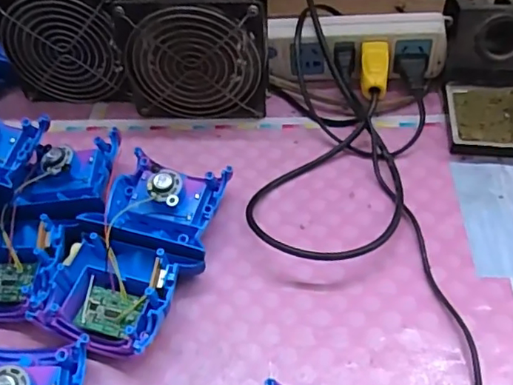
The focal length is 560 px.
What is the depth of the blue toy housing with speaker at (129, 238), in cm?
39.8
